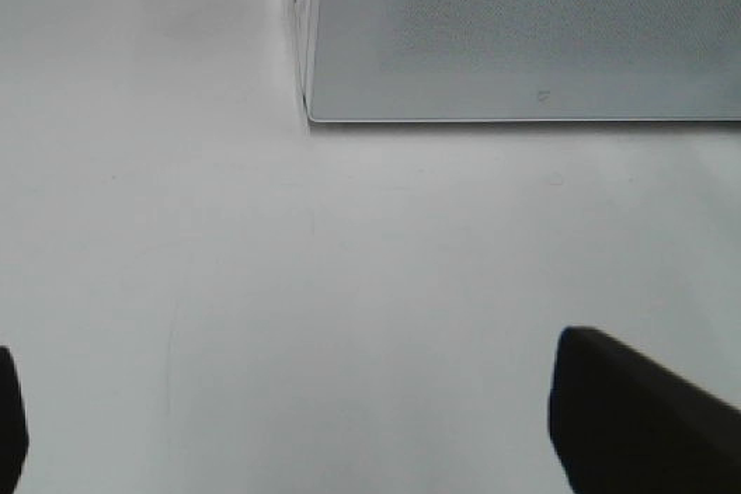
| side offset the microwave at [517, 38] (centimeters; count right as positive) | 16.2 |
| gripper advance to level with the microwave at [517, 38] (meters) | 0.395 |
